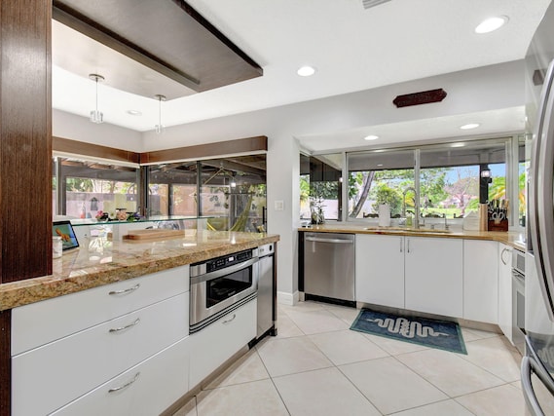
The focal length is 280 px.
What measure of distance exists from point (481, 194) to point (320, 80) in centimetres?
227

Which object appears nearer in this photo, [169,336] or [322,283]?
[169,336]

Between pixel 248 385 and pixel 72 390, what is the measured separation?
112cm

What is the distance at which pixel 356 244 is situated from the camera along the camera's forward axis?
322 cm

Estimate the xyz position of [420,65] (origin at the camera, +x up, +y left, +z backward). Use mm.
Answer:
(1271, -1274, -2534)

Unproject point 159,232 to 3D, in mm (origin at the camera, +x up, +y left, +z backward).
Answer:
(-195, 948, -2191)

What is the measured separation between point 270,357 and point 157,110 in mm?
3289

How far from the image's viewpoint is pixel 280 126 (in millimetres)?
3463

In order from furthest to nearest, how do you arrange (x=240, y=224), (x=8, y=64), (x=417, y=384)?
(x=240, y=224) > (x=417, y=384) > (x=8, y=64)

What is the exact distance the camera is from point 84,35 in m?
1.73

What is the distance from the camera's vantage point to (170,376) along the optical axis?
1.46 meters

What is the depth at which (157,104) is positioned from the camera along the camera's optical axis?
3.47m

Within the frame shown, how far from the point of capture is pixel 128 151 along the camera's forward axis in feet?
14.7

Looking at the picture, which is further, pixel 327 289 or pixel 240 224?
pixel 240 224

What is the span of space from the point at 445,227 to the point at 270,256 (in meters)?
2.23

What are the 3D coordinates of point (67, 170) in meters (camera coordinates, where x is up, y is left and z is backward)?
(0.53, 3.01, -3.87)

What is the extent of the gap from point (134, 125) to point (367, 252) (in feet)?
12.9

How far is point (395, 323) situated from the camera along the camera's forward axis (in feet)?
9.41

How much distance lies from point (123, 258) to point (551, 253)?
165 cm

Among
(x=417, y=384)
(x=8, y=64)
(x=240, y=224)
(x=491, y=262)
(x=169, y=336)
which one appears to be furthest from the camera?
(x=240, y=224)

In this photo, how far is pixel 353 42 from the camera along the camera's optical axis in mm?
2167

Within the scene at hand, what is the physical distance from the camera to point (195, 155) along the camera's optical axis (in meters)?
3.99
